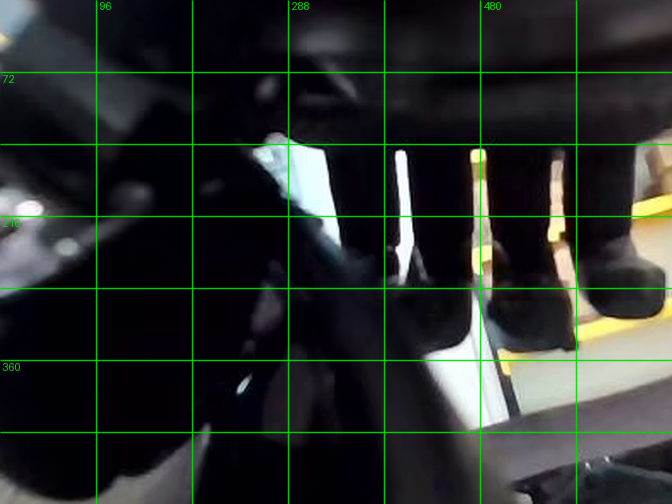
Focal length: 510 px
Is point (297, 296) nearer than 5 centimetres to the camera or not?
No.

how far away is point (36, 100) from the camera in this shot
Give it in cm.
7.6 centimetres.

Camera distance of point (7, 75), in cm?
7.7 centimetres.

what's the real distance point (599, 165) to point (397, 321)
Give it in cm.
5.7 centimetres.

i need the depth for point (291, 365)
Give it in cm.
8.0 centimetres.

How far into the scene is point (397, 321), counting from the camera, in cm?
7.5 centimetres.

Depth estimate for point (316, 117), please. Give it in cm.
6.8 centimetres.

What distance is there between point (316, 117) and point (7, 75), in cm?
4.2 centimetres.

